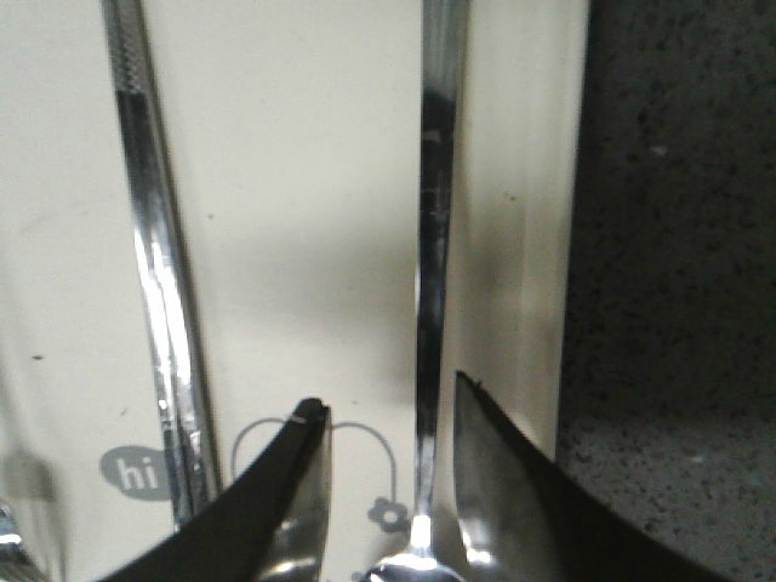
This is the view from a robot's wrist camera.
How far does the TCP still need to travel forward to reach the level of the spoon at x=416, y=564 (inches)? 1.2 inches
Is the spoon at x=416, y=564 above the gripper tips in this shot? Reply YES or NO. NO
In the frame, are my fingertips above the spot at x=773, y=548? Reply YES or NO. YES
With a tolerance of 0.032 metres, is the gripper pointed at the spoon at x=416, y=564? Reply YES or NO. NO
